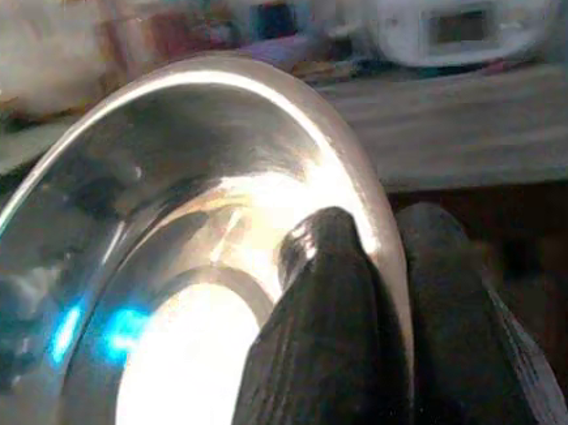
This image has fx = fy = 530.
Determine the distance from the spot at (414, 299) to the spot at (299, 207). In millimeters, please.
From the spot at (414, 299) to the spot at (299, 207) it is 67 mm.
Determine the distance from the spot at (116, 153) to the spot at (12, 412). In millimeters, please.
From the spot at (116, 153) to the spot at (12, 412) it is 84 mm.
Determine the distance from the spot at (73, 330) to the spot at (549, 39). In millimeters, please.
From the spot at (73, 330) to the spot at (549, 39) it is 813 mm.
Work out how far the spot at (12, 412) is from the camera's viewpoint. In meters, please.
The camera sees the spot at (12, 412) at a depth of 0.167 m.
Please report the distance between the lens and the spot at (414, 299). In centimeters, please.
From the viewpoint of this photo, the spot at (414, 299) is 7.0 cm away.
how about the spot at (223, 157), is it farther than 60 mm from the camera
Yes.
